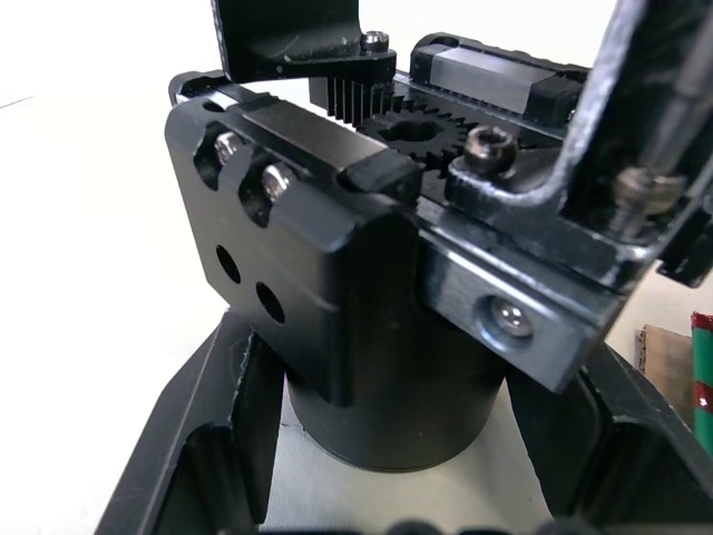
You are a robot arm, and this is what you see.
**Question:** Camera-to-toothed gear seen at column 407, row 127 range?
**Answer:** I'd estimate 0.068 meters.

**Question:** From the spot at pixel column 598, row 498, how far is the toothed gear seen at column 407, row 127?
**Answer:** approx 0.062 meters

**Question:** How far from the camera would you say the spot at pixel column 562, row 103 is?
**Answer:** 0.064 meters or so.

**Question:** Any idea how far the spot at pixel column 281, row 395 is from the spot at pixel column 562, row 103?
**Answer:** About 0.067 meters, straight-line.

**Question:** Compute the norm of the vector from the spot at pixel column 591, row 478 to the spot at pixel column 379, row 408.
**Answer:** ~0.033 meters

**Question:** What's the distance between the spot at pixel column 237, row 114 and the spot at pixel column 230, row 80?
**Answer:** It comes to 0.011 meters.

**Question:** Please tell me the depth of the spot at pixel column 230, row 80 as seen from the camera.
**Answer:** Approximately 0.071 meters.

